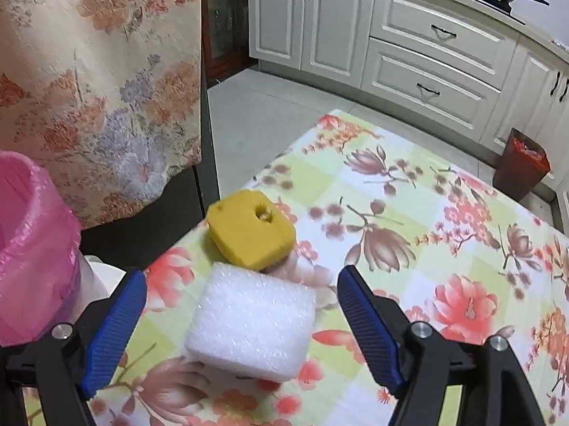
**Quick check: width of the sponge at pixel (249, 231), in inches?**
2.2 inches

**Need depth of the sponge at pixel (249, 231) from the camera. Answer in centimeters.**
22.3 centimeters

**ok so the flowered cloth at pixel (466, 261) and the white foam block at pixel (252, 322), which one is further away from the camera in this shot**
The flowered cloth

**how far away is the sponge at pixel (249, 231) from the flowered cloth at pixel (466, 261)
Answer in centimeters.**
21.2 centimeters

